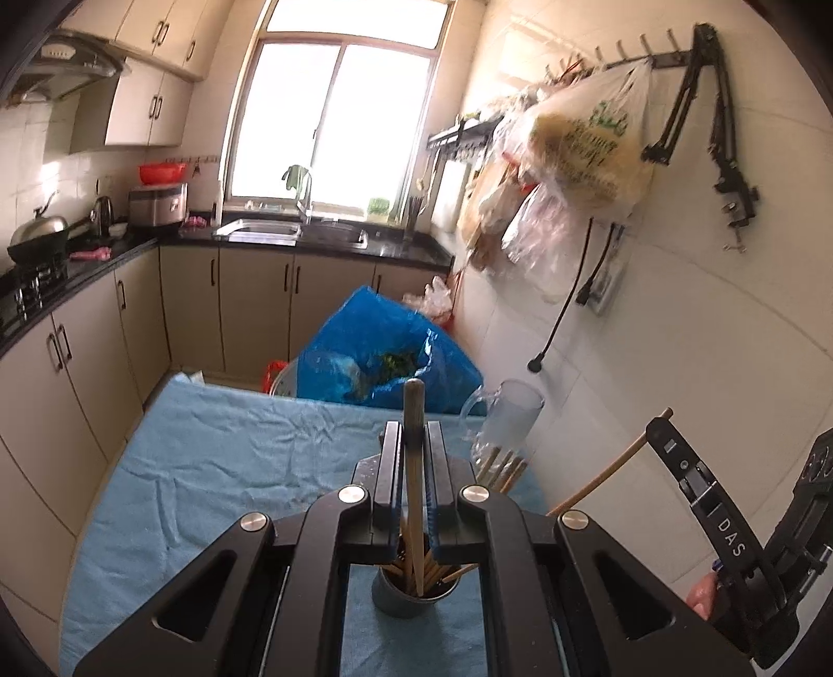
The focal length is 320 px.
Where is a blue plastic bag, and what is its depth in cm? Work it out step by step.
Pixel: (375, 344)
Endpoints: (311, 339), (473, 362)
Size in the image = √((473 - 311)² + (362 - 339)²) = 164 px
Real size ≈ 42.0 cm
Depth = focal length · real size / size in the image = 320 · 42.0 / 164 = 82.0 cm
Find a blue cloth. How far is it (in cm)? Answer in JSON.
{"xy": [235, 459], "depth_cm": 41.2}
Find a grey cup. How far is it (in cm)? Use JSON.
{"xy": [416, 603], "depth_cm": 23.4}
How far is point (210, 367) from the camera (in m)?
1.494
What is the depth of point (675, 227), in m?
0.367
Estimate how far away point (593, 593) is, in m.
0.042
